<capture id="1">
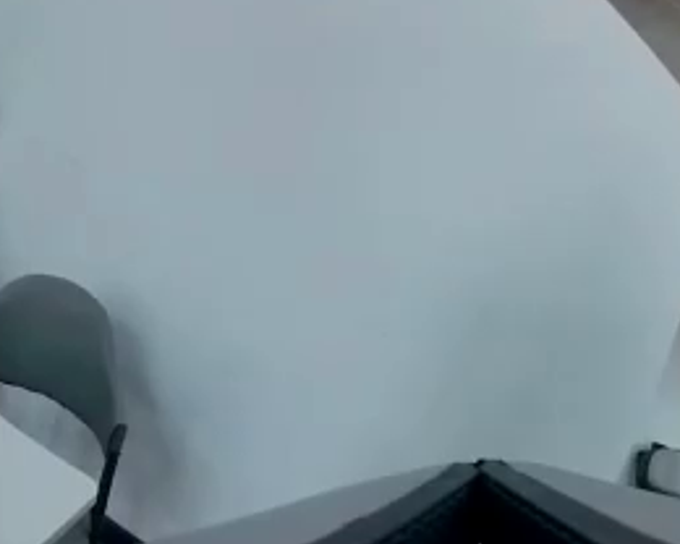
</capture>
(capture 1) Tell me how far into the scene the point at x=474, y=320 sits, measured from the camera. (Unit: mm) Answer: 985 mm
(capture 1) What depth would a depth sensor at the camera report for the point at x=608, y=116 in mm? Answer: 944 mm
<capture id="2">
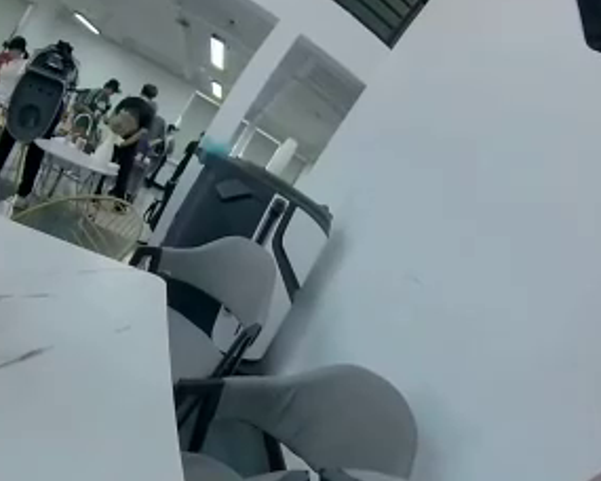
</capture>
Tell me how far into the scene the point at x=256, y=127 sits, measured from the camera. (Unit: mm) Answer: 6146 mm
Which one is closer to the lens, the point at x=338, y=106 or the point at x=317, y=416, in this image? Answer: the point at x=317, y=416
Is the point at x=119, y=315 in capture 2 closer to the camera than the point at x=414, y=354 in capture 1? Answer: yes
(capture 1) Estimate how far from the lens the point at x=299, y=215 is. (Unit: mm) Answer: 1090 mm
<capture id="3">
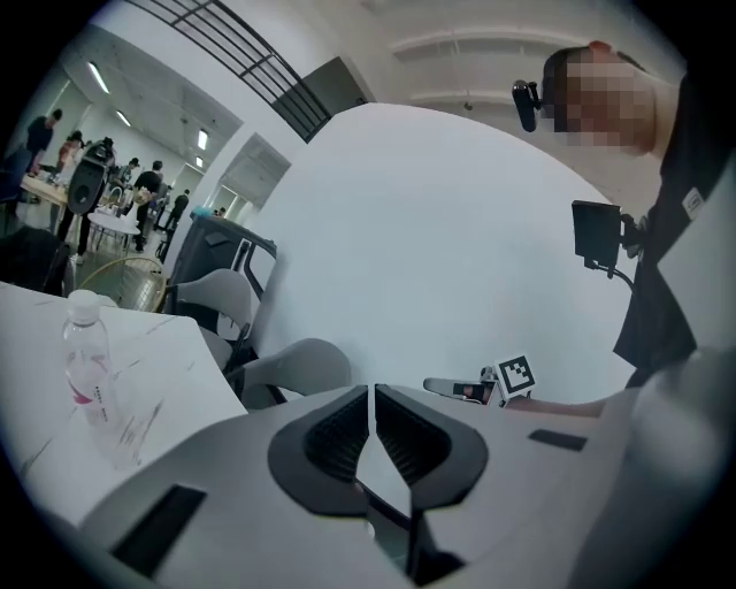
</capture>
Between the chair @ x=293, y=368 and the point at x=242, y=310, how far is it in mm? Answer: 529 mm
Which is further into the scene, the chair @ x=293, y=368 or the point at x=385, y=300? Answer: the point at x=385, y=300
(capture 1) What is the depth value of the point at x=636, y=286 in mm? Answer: 896 mm
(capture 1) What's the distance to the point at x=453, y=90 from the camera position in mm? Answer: 1038 mm
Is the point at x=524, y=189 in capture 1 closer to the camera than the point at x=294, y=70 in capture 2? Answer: yes
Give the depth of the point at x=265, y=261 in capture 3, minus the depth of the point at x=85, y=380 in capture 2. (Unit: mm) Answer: 919 mm
